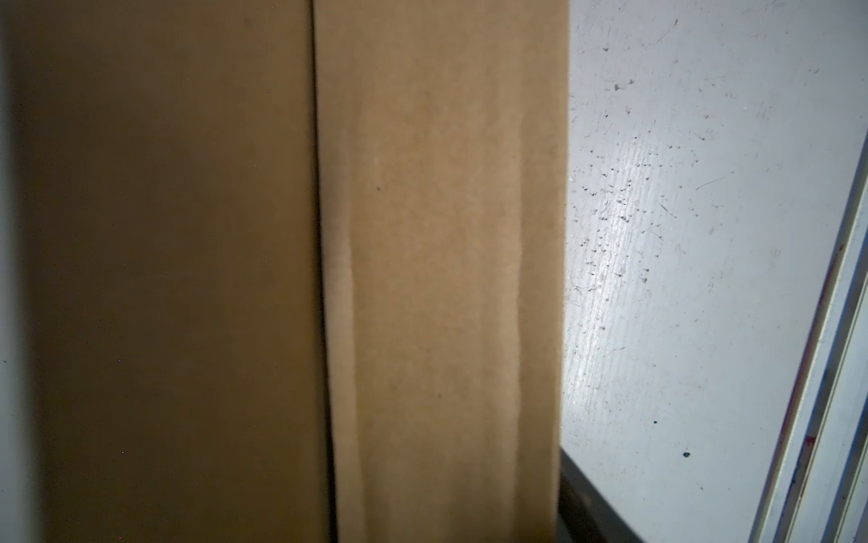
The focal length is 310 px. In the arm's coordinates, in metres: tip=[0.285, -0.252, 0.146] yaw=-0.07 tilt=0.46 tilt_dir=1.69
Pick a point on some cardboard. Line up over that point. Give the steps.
Cardboard: at (441, 80)
Going straight down, the gripper lands at: (449, 332)
Offset right in the image ≈ 0.005 m, ignoring height (the point only appears left of the landing spot because of the viewpoint)
Offset up in the image ≈ 0.084 m
Image right, in the arm's axes = (cos(yaw), sin(yaw)) = (cos(-0.07), sin(-0.07)) = (0.998, -0.070)
Image up, in the arm's axes = (-sin(yaw), cos(yaw)) = (0.070, 0.998)
Move = offset right × image right + offset up × image up = 0.005 × (0.998, -0.070) + 0.084 × (0.070, 0.998) = (0.011, 0.083) m
Goal = tip + move = (0.285, -0.252) + (0.011, 0.083) = (0.296, -0.169) m
Length of the move = √(0.011² + 0.083²) = 0.084 m
Lined up to begin with (within 0.02 m)? 0.084 ≥ 0.02, so no
